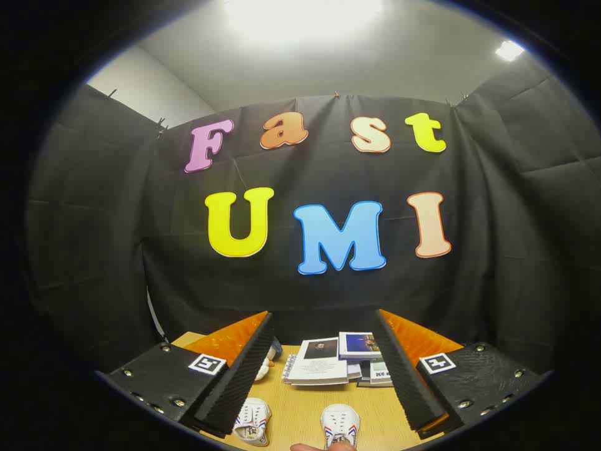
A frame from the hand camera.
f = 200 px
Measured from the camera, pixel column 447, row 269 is 27 inches away.
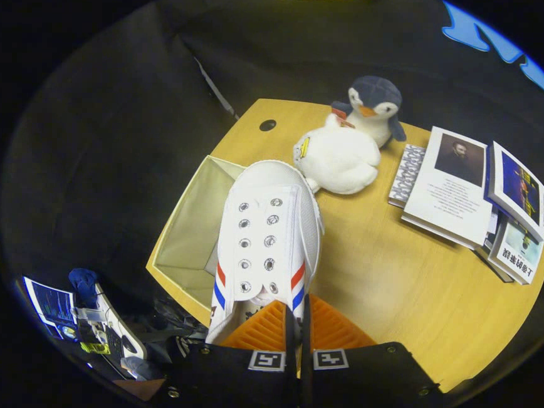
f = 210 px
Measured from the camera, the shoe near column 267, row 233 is 6 inches away.
